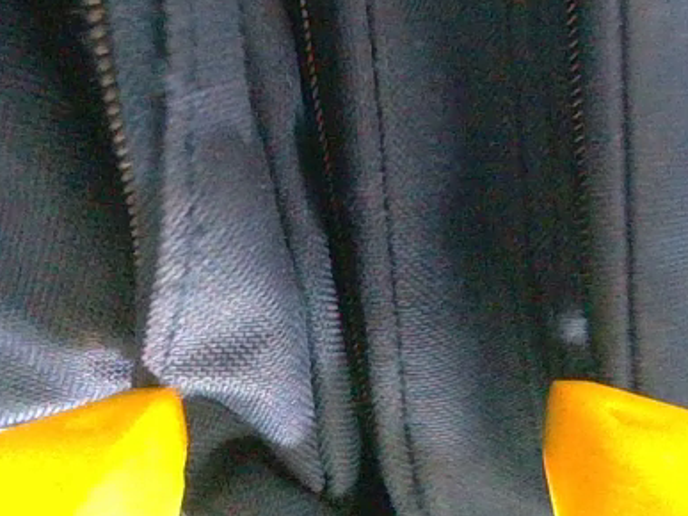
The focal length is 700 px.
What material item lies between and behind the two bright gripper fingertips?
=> Dark grey fabric with zips lies between and behind the fingertips.
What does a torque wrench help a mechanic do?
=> It helps tighten a bolt or nut to a specific torque.
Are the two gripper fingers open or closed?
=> Open
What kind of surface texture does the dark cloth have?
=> It has a fine woven texture with visible ribbed lines.
Does the zip located at column 96, row 0 appear on the left or right relative to the tool tip? Reply in plain English.
=> With the gripper as reference, the zip located at column 96, row 0 sits to the left.
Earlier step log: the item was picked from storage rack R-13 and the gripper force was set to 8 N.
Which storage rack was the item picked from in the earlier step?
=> Rack R-13
